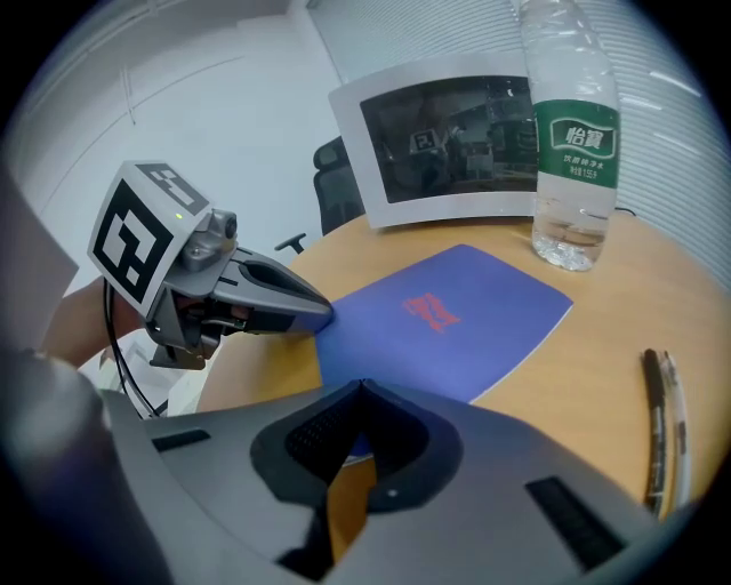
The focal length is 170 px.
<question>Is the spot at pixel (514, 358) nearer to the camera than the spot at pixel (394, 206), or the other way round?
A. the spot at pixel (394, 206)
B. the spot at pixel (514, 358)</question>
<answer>B</answer>
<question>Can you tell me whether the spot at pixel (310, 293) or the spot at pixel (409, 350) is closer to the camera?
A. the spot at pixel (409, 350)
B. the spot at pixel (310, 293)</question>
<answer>A</answer>
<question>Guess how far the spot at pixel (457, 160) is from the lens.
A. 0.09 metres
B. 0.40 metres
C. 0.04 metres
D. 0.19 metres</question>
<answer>D</answer>
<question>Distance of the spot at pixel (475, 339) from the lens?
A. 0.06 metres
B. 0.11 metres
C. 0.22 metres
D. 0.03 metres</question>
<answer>B</answer>
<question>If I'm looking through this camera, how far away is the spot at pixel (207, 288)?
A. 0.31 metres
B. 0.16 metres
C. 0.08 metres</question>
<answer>C</answer>
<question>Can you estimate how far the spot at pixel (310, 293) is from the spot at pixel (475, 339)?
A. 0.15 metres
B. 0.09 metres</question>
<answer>A</answer>
